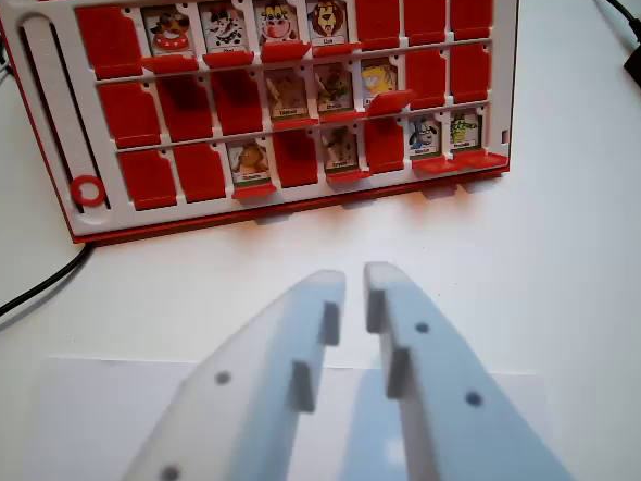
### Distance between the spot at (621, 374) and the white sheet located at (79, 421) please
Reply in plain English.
Approximately 0.315 m.

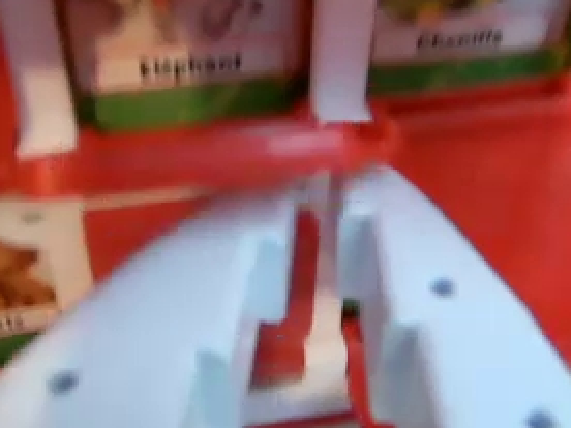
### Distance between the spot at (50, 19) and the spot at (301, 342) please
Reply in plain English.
Approximately 0.058 m.

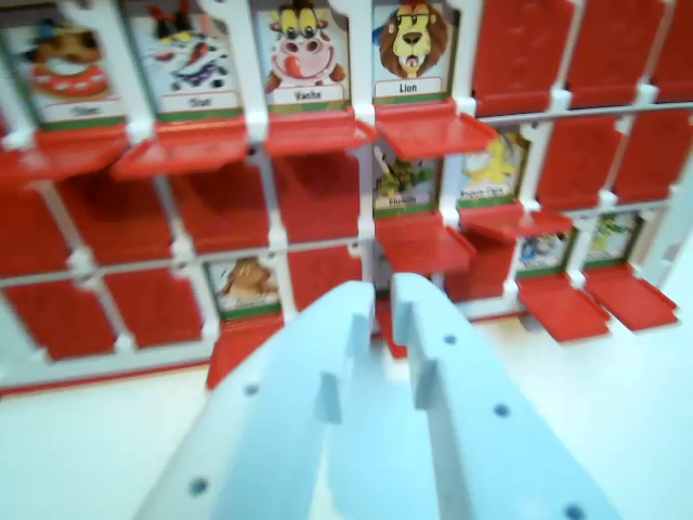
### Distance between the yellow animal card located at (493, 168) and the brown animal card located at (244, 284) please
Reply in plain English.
Approximately 0.103 m.

